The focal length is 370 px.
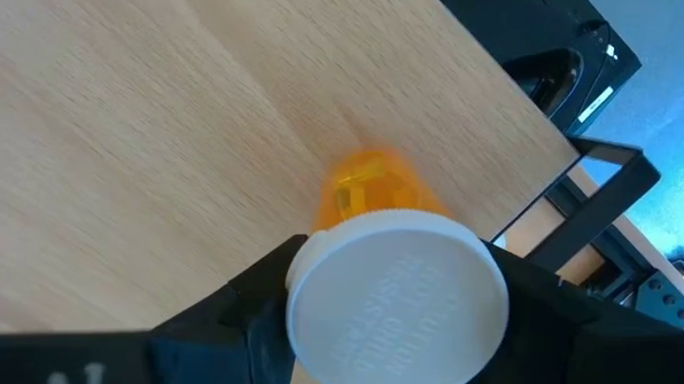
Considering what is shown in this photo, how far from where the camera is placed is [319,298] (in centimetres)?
7.1

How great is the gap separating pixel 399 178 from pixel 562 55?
0.192 metres

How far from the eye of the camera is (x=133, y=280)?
141mm

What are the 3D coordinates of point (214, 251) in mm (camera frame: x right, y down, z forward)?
(-48, 22, 139)

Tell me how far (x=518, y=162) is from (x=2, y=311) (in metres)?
0.205

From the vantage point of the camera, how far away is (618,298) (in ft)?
0.913

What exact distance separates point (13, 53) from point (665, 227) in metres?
1.502

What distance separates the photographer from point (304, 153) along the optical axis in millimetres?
129

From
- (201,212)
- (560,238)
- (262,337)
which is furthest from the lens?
(201,212)

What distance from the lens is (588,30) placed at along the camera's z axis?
563 mm

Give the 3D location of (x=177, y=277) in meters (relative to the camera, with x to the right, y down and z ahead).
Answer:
(-0.063, 0.033, 0.141)

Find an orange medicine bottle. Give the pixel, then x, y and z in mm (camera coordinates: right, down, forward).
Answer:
[370, 186], at (9, -2, 123)

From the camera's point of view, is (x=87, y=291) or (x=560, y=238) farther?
(x=87, y=291)

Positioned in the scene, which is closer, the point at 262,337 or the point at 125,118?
the point at 262,337

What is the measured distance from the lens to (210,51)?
12.1 cm

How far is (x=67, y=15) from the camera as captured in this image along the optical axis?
11.9 centimetres

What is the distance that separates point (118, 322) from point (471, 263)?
5.56 inches

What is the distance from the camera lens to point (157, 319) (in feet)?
0.476
